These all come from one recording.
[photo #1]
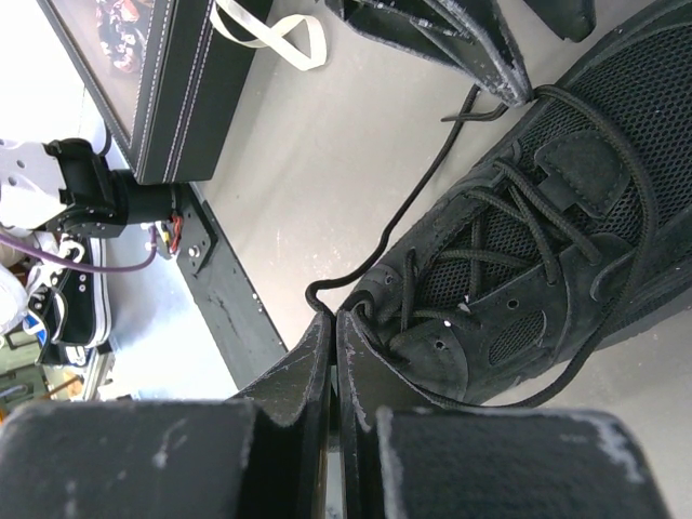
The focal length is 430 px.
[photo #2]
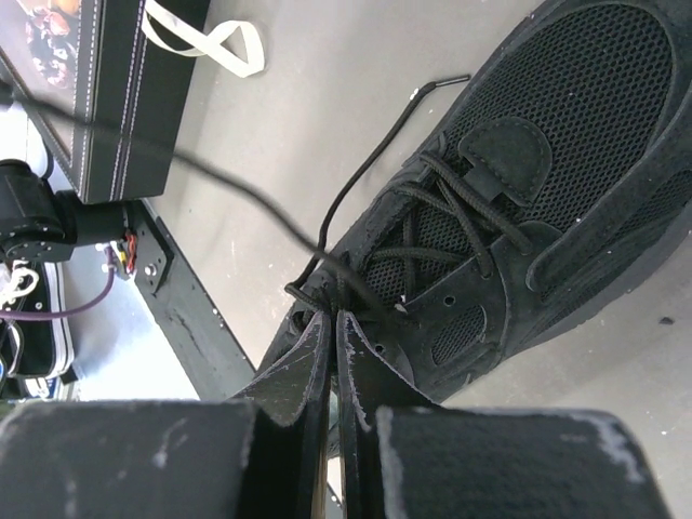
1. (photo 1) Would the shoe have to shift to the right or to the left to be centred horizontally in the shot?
left
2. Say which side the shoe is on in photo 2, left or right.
right
